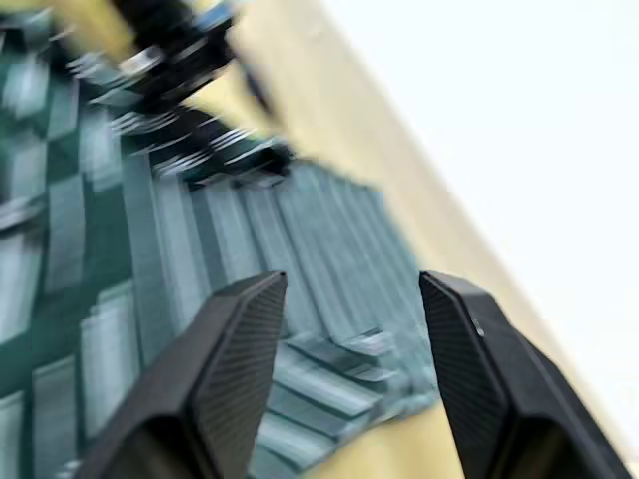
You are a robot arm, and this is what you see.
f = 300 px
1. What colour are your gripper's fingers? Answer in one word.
Black
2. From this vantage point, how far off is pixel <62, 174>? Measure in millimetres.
193 millimetres
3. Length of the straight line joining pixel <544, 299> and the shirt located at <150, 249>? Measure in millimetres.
688 millimetres
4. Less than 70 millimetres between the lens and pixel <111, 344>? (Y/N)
N
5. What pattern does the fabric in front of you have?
It has a pattern of light and dark stripes and checks.
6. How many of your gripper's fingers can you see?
Two fingers
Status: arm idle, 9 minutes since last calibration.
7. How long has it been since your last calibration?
9 minutes
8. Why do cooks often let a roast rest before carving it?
Resting helps the meat keep more of its juices when it is cut.
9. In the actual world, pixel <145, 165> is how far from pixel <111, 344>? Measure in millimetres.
138 millimetres
